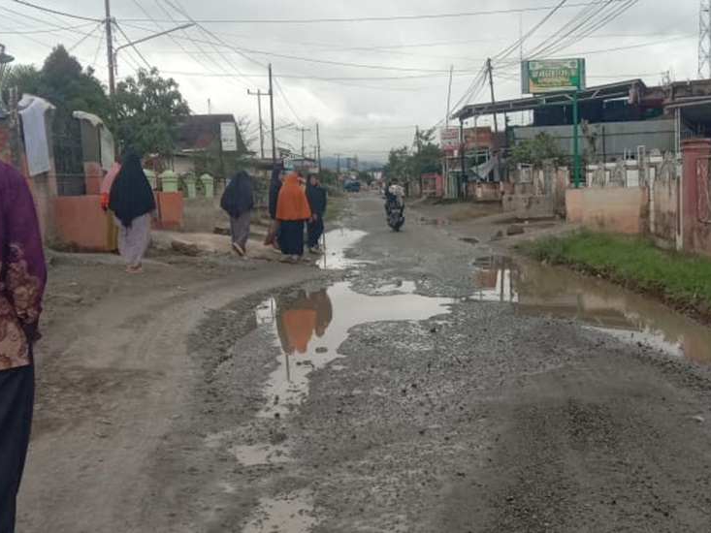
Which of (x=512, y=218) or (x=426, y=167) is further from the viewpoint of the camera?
(x=426, y=167)

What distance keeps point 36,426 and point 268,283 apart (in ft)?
25.4

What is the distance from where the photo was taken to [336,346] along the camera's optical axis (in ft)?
26.5

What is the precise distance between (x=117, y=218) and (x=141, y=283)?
140 cm

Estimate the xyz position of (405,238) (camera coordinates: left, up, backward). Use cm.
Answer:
(-139, 76, -2336)

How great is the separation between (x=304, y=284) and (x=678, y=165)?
8133 mm

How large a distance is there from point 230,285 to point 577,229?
36.8 feet

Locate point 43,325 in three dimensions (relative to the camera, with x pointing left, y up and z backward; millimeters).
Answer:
(3063, -576, -8331)

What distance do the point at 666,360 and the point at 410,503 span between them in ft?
13.0

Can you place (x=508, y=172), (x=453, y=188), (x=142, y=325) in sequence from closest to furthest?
(x=142, y=325), (x=508, y=172), (x=453, y=188)

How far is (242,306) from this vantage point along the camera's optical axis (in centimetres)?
1058

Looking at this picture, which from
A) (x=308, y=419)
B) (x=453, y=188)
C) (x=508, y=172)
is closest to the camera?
(x=308, y=419)

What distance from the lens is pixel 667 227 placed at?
56.6 ft

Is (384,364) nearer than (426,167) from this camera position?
Yes

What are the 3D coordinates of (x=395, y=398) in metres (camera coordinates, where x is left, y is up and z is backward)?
(-0.28, -0.93, -5.99)

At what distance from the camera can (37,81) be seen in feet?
95.5

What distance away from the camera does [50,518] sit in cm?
387

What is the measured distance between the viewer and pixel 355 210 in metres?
49.5

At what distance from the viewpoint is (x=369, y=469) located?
4527mm

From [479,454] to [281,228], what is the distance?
12239 millimetres

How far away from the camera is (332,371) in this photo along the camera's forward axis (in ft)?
22.8

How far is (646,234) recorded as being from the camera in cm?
1976

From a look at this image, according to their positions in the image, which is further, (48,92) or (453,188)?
(453,188)
